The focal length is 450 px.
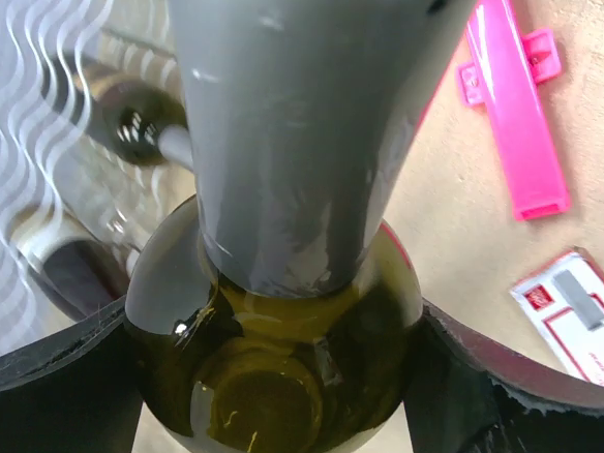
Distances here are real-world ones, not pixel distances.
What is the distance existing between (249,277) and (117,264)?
42.3cm

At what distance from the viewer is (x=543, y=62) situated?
0.735ft

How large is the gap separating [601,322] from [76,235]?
46.4 centimetres

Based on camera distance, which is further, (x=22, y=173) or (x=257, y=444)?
(x=22, y=173)

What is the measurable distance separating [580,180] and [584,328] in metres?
0.072

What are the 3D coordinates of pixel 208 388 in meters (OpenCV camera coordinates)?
(-0.020, 0.035, 0.095)

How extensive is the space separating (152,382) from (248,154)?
0.216 ft

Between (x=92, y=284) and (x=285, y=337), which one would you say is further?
(x=92, y=284)

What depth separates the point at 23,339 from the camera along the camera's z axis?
16.19 inches

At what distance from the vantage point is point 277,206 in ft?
0.226

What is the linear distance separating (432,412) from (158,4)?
1.603ft

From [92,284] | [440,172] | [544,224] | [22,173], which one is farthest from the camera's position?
[22,173]

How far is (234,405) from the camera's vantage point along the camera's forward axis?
95 mm

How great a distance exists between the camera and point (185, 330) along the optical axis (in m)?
0.095

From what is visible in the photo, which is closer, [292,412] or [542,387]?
[542,387]

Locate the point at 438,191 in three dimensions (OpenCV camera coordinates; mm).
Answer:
(81, -21, 267)

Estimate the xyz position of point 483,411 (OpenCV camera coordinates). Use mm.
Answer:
(30, 30, 73)

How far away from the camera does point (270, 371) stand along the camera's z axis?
9.3 cm

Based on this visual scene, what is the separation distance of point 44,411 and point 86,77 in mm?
409

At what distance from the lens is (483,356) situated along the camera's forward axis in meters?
0.087

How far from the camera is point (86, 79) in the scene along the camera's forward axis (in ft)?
1.349

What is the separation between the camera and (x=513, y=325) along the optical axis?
9.30 inches

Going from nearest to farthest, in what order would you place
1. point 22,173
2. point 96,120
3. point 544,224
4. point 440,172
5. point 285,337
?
point 285,337 < point 544,224 < point 440,172 < point 96,120 < point 22,173
